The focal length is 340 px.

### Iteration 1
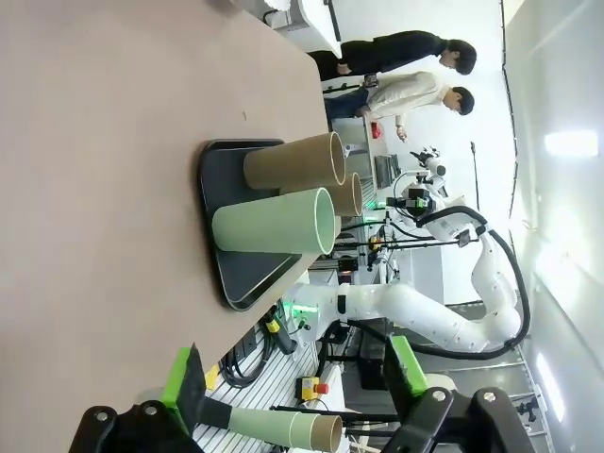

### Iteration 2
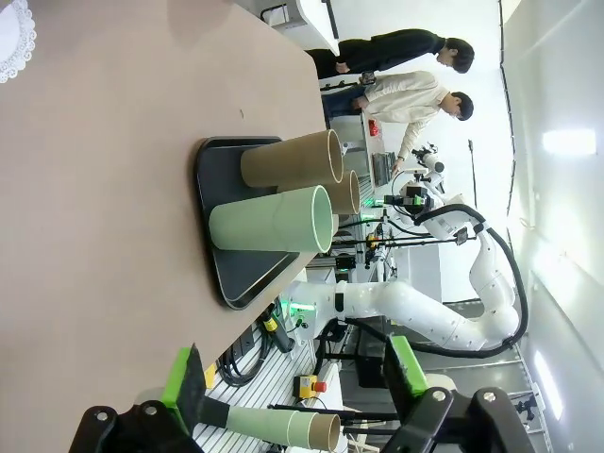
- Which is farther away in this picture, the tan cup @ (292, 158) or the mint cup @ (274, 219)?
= tan cup
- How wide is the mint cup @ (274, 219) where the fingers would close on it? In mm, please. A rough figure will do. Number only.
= 73
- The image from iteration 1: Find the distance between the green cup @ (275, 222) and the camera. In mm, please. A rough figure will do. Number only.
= 423
